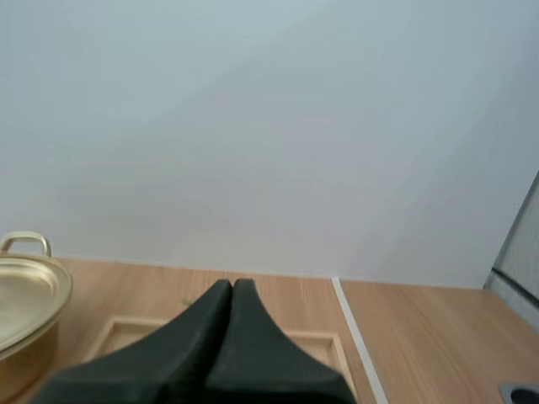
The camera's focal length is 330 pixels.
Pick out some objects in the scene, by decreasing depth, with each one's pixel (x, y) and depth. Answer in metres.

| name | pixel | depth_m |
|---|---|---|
| wooden tray | [118, 332] | 0.357 |
| gold metal pot | [34, 290] | 0.317 |

